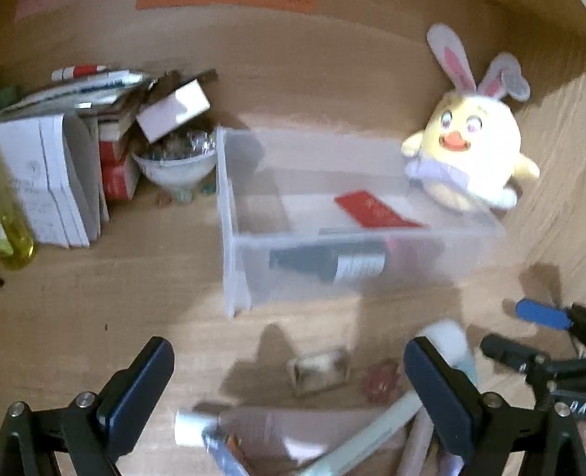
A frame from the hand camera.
Depth check: which is nearer the camera, the white cap seen at (190, 429) or the brown wooden table seen at (81, 294)? The white cap.
Depth check: which is nearer the camera, the spot at pixel (469, 183) or the spot at pixel (483, 363)? The spot at pixel (483, 363).
Depth check: which is nearer the camera, the spot at pixel (99, 113) or the spot at pixel (418, 403)? The spot at pixel (418, 403).
How far back from the lens is the small red candy seen at (380, 377)? Give it in cm. 17.5 cm.
